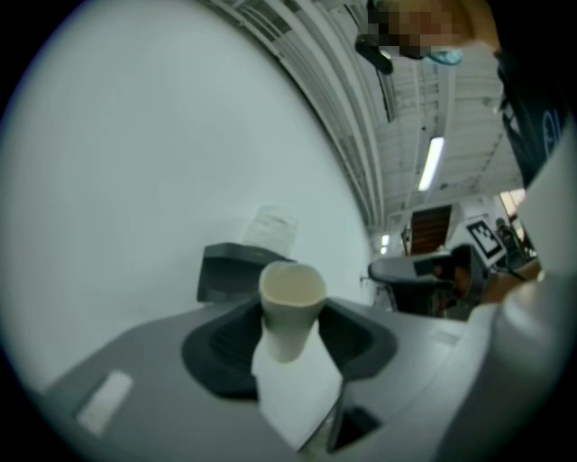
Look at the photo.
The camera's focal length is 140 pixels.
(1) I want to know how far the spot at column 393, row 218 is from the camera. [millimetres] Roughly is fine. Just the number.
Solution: 3357
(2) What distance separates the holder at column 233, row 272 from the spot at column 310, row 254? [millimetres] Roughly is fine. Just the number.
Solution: 361
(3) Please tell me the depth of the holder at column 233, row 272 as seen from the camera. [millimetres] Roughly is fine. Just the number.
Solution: 261
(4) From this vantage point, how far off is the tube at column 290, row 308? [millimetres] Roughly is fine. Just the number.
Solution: 72
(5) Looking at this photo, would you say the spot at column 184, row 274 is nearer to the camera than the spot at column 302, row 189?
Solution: yep
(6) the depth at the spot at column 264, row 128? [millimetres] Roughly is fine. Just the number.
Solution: 439
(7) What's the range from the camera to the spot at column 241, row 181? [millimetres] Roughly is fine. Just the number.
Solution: 324
